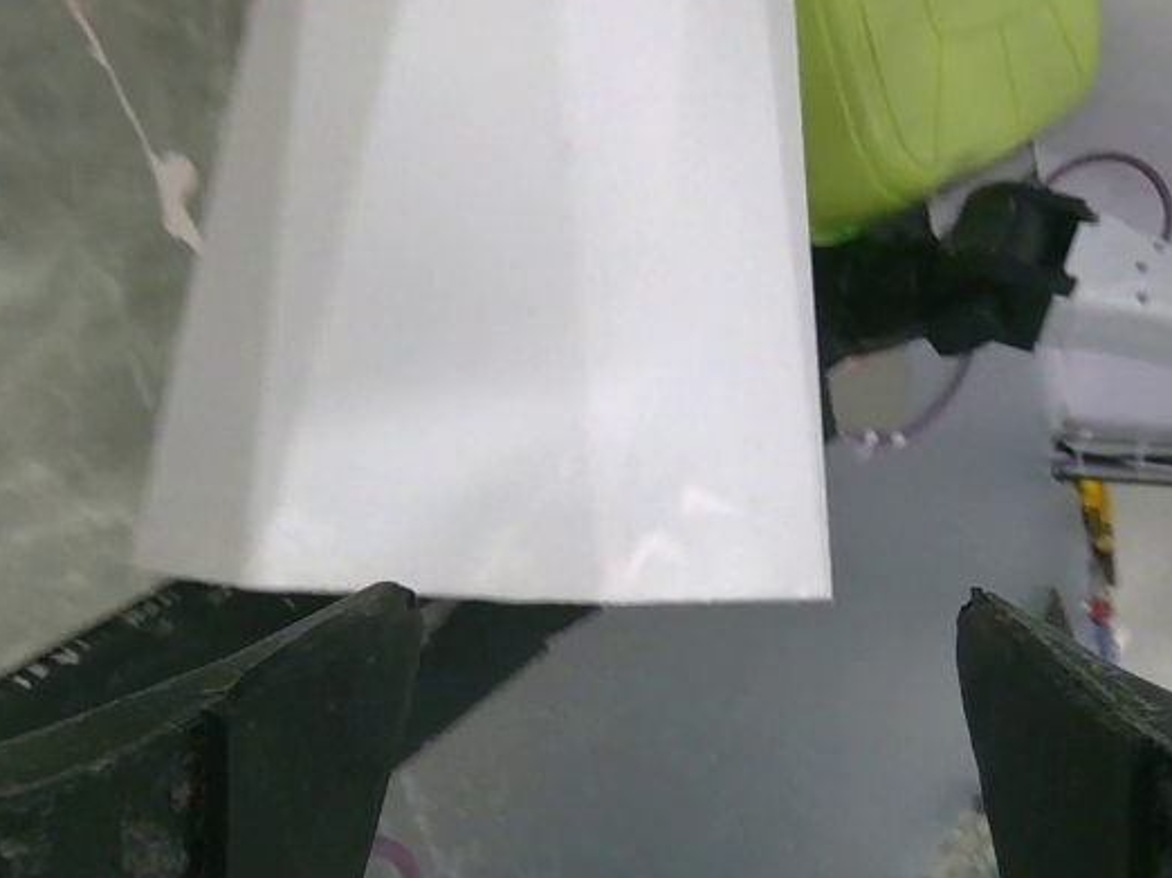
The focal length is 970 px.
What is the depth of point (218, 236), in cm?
27.4
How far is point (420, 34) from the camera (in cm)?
25.1
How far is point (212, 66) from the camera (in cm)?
34.4
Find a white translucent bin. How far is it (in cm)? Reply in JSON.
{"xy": [517, 261], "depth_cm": 24.1}
